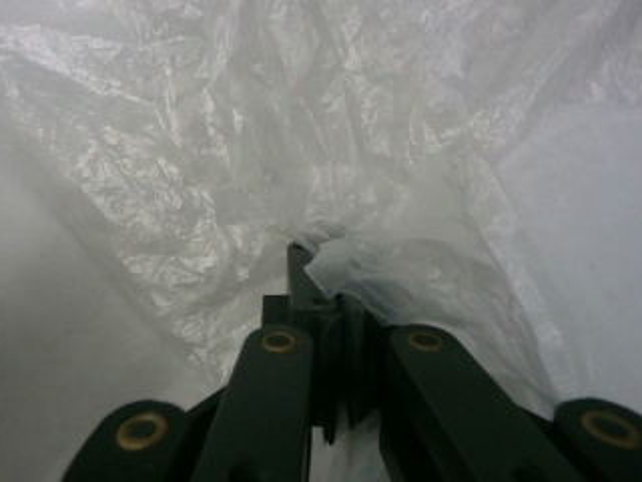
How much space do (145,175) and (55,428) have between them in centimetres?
6.6

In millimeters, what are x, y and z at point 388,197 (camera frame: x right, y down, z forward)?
(15, -10, 103)

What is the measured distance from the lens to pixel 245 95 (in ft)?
0.376

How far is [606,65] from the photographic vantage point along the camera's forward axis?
0.137m

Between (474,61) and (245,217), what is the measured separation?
0.075 meters

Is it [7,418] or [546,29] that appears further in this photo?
[546,29]

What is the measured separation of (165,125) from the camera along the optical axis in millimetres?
110

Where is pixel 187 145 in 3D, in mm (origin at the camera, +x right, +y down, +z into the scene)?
(-34, -24, 108)

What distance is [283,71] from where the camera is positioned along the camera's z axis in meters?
0.117

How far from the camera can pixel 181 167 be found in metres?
0.105

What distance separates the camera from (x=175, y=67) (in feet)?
0.385

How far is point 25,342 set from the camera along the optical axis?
10.8 cm

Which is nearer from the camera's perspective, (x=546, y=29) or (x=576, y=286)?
(x=576, y=286)

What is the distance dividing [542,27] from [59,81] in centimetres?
14.4

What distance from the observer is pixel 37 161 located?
12.3cm

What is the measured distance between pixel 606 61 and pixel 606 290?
0.235ft
